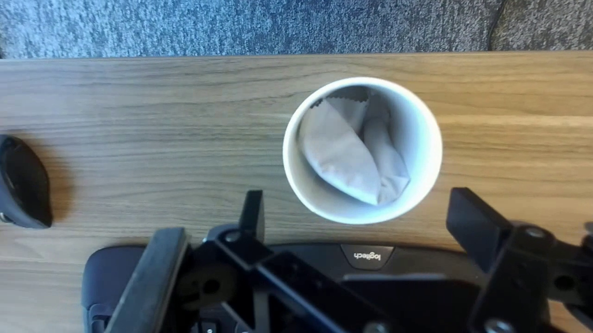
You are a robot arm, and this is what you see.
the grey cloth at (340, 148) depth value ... 8.4 in.
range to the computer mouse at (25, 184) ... 13.4 in.
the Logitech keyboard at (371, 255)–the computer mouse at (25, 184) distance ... 13.7 in.
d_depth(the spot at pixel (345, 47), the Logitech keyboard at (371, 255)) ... 26.2 in.
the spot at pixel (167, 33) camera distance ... 40.4 in.
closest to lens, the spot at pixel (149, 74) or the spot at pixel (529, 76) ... The spot at pixel (529, 76).
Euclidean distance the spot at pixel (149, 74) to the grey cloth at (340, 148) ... 7.9 in.
